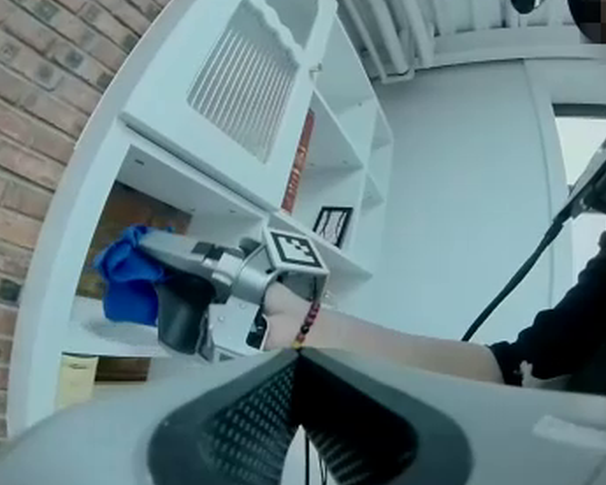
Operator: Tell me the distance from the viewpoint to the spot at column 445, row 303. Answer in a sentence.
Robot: The camera is separated from the spot at column 445, row 303 by 108 cm.
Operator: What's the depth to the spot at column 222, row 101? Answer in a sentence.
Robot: Along the camera's viewing axis, the spot at column 222, row 101 is 36 cm out.
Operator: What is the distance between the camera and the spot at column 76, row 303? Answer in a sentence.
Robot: In camera coordinates, the spot at column 76, row 303 has a depth of 36 cm.
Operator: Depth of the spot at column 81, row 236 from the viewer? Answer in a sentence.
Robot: The camera sees the spot at column 81, row 236 at a depth of 23 cm.
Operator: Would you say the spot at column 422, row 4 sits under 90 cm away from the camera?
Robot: No.
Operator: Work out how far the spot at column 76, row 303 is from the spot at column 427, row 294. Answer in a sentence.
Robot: The Euclidean distance from the spot at column 76, row 303 to the spot at column 427, row 294 measures 121 cm.
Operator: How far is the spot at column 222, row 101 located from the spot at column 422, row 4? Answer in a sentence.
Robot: The distance of the spot at column 222, row 101 from the spot at column 422, row 4 is about 174 cm.
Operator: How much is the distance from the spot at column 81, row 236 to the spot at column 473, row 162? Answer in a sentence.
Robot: The direct distance between the spot at column 81, row 236 and the spot at column 473, row 162 works out to 154 cm.
